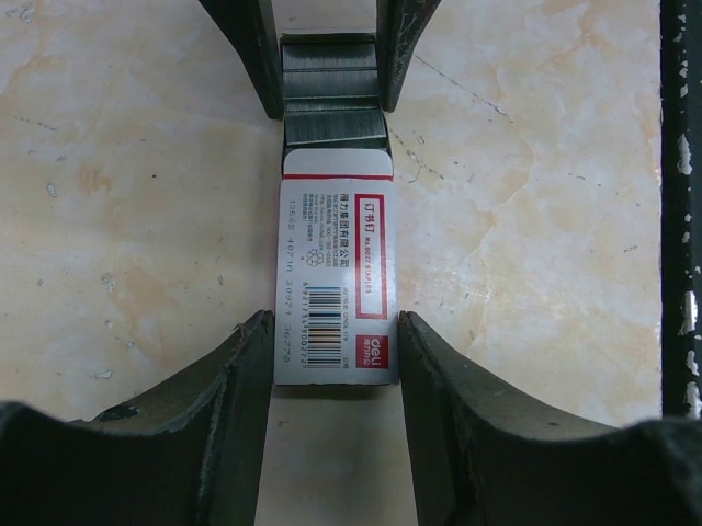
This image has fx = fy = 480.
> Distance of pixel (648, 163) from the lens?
18.6 centimetres
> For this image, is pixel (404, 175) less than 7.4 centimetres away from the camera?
no
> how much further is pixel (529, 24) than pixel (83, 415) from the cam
6.4 centimetres
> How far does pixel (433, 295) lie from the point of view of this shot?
16.3 centimetres
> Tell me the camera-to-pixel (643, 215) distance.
17.8 centimetres
